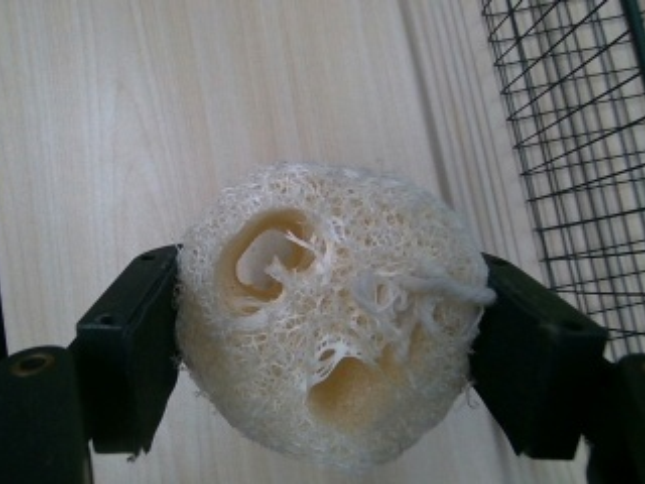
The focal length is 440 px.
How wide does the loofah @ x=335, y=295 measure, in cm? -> About 5.2 cm across.
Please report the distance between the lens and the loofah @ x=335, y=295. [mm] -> That's 69 mm.
